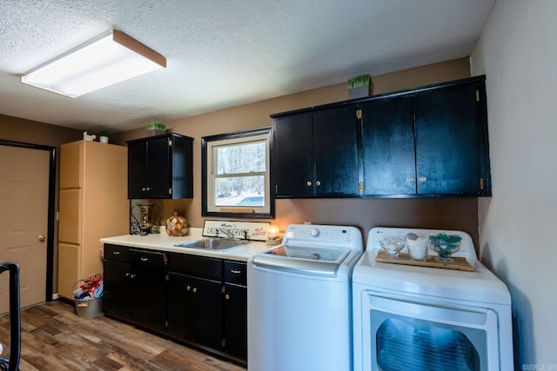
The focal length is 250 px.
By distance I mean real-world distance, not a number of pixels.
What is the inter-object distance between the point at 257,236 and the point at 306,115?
129 centimetres

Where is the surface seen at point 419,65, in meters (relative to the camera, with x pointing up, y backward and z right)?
(0.95, -1.99, 1.11)

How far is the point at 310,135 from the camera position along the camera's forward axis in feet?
6.73

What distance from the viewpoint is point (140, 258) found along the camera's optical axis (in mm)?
2551

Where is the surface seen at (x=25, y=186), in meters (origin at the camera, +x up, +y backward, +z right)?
(-0.01, -3.15, -3.15)

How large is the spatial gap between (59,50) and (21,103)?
1540 millimetres

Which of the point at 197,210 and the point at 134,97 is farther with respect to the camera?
the point at 197,210

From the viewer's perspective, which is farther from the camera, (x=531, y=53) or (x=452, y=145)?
(x=452, y=145)

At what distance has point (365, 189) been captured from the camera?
5.96ft

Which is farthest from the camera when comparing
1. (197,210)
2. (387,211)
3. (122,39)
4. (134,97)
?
(197,210)

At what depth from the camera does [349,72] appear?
6.88ft

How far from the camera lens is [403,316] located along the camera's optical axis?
1.28 metres

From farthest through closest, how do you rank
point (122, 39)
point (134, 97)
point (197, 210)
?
point (197, 210) → point (134, 97) → point (122, 39)

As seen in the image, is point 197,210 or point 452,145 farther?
point 197,210

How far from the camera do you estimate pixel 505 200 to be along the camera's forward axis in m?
1.32

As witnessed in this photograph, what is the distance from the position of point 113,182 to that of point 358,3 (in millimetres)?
3438

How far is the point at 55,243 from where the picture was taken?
11.1ft

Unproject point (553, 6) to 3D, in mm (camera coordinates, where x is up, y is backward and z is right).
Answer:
(606, -855, 928)

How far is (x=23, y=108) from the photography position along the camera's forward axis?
278 cm

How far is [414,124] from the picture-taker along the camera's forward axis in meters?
1.68

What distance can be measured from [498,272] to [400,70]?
1581 millimetres

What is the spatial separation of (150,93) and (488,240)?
9.77 feet

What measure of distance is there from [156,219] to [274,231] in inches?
75.0
